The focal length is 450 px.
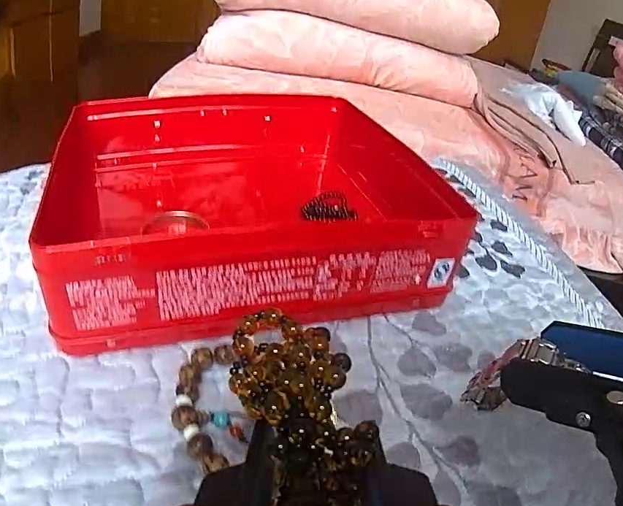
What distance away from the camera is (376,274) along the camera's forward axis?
0.245 meters

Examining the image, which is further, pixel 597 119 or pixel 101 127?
pixel 597 119

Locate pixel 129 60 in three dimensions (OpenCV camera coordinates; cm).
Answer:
(-123.1, -137.4, 273.2)

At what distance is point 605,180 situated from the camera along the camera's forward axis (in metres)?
0.866

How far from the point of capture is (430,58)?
36.22 inches

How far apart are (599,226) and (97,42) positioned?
389.6cm

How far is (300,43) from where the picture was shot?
878mm

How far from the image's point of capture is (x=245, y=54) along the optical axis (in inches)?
35.01

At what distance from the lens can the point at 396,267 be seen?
24.8 cm

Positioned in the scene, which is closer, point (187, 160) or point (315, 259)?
point (315, 259)

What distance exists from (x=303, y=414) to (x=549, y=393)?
82 millimetres

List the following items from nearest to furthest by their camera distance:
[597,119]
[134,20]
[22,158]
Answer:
[597,119]
[22,158]
[134,20]

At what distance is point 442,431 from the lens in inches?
8.08

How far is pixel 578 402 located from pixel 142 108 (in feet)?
1.218

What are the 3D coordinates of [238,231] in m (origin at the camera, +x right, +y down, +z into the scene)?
(-0.032, -0.010, 0.199)

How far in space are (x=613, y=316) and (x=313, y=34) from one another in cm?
79.4

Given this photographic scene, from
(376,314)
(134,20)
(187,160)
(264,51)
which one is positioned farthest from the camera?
(134,20)

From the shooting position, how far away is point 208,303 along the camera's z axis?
0.710ft

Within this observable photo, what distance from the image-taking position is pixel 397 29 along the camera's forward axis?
34.45 inches

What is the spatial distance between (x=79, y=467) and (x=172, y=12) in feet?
13.045

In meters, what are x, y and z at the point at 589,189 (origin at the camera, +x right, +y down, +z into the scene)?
(0.593, -0.160, 0.833)

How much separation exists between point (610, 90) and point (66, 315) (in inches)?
55.93

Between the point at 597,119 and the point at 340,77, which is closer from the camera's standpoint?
the point at 340,77
